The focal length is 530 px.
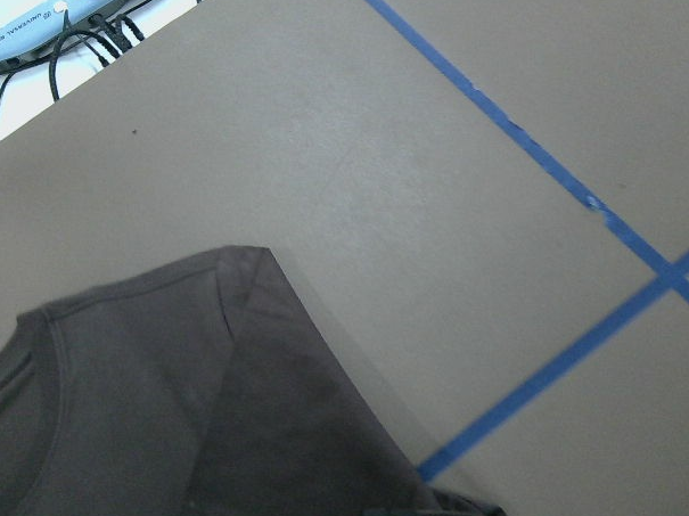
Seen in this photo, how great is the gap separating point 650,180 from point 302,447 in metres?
0.264

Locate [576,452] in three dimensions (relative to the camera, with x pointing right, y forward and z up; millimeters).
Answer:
(123, 278, -103)

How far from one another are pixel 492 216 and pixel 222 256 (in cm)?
18.0

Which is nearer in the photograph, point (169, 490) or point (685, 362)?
point (685, 362)

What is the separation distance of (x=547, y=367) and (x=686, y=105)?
7.71 inches

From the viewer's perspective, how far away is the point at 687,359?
0.283 metres

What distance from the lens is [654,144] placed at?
33.1 cm

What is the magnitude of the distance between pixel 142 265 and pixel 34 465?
0.142 meters

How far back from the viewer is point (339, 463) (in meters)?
0.289

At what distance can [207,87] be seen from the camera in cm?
42.0

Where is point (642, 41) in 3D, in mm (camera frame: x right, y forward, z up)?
(205, 360, 149)

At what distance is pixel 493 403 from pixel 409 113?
0.205 metres

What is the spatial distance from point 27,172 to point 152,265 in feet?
0.497

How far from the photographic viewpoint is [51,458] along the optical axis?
0.331 metres

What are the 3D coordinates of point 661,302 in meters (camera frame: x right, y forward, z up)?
(0.179, 0.297, -0.025)

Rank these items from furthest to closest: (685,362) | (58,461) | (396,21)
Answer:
(396,21) > (58,461) > (685,362)

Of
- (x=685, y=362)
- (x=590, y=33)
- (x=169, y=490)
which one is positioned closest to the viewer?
(x=685, y=362)

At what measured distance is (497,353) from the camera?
304mm

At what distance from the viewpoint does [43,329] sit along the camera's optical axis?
36.6 centimetres

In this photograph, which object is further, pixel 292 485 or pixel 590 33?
pixel 590 33

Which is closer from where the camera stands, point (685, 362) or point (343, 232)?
point (685, 362)

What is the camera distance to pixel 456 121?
0.365 m

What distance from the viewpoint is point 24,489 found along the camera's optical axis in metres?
0.328
